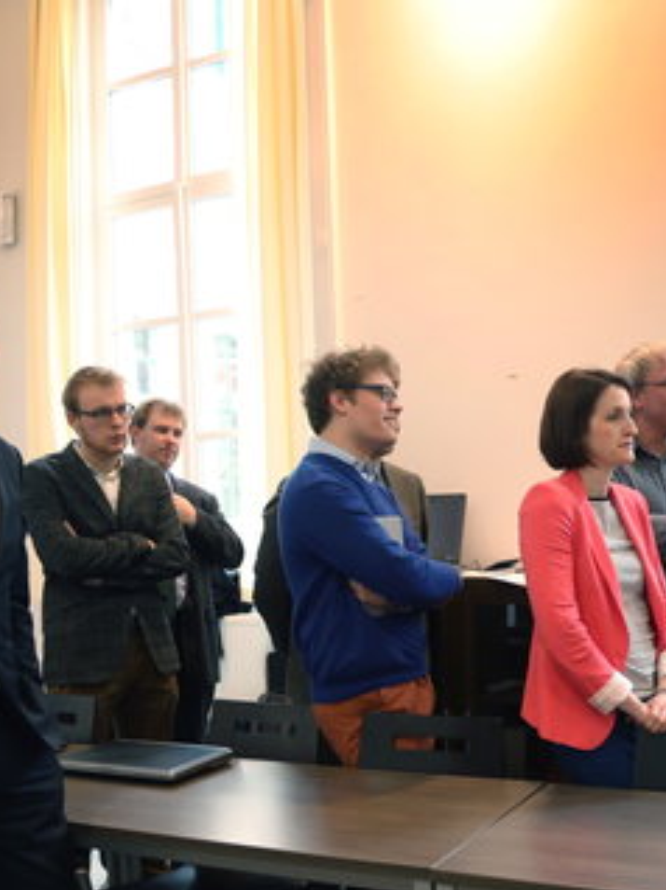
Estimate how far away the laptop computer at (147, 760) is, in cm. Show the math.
Edges: (60, 754), (228, 763)
True size ≈ 37.0 cm
Size in the image = sqrt((228 - 60)^2 + (763 - 754)^2) = 168 px
Focal length ≈ 1120 px
Depth = focal length * true size / size in the image = 1120 * 37.0 / 168 = 246.7 cm
